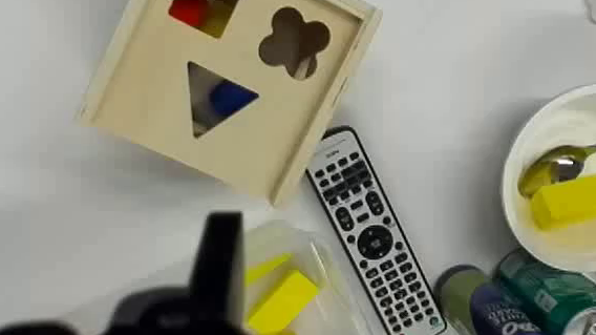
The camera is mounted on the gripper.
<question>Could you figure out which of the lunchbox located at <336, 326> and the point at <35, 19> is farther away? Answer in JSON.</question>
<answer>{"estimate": "lunchbox located at <336, 326>"}</answer>
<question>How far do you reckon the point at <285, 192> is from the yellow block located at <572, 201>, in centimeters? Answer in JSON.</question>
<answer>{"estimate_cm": 26.2}</answer>
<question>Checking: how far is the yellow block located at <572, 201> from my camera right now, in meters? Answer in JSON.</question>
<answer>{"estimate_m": 0.630}</answer>
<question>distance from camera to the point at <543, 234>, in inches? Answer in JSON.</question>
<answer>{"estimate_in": 25.1}</answer>
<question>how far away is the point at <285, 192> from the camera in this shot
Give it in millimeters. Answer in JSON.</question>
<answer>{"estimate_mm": 510}</answer>
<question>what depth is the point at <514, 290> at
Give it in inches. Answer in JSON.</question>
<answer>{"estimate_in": 24.9}</answer>
